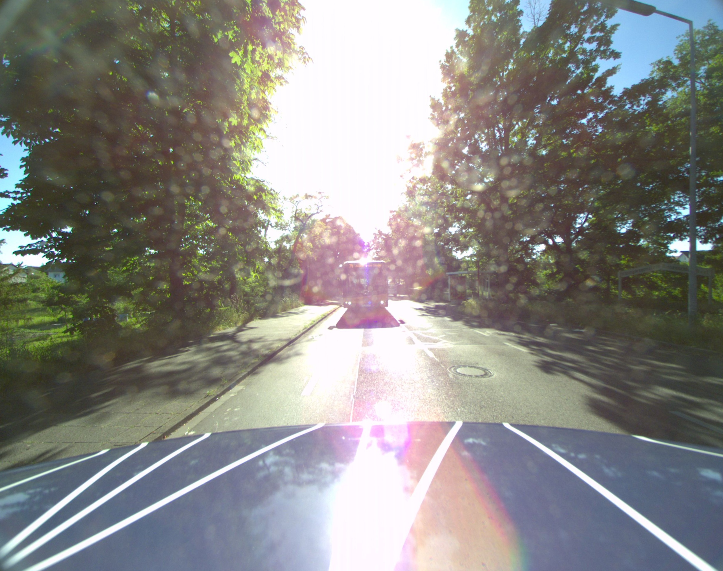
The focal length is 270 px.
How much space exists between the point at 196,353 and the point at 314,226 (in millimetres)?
21357

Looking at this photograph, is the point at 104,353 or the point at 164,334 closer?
the point at 104,353

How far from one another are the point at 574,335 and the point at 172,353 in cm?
1137

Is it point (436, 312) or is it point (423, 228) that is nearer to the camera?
point (436, 312)

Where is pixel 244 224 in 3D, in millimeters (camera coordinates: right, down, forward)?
(-3422, -1804, 8038)

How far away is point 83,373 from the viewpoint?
196 inches

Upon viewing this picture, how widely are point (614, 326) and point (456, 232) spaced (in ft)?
64.4

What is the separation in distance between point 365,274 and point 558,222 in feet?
47.5

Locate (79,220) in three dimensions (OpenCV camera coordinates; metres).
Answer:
(-8.00, -1.83, 7.87)

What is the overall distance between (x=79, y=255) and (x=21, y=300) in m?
5.08

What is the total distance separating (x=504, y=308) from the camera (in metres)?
11.8

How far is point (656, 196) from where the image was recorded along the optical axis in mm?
13707

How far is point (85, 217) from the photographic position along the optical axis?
7242 mm

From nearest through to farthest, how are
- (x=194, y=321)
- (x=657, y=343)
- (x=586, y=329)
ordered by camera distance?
(x=657, y=343), (x=586, y=329), (x=194, y=321)

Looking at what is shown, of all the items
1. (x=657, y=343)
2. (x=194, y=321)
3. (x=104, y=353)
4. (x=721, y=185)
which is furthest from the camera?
(x=721, y=185)

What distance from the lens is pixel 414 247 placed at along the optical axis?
87.0 feet

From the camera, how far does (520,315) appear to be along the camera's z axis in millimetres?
11525

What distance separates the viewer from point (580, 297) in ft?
68.7

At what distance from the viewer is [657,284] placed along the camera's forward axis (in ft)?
63.4

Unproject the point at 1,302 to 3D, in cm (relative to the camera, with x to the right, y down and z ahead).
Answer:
(-1211, 59, 939)

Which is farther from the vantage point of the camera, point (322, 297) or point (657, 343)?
point (322, 297)

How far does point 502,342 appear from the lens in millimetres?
7837

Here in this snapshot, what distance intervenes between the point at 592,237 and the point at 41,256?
27.6 meters
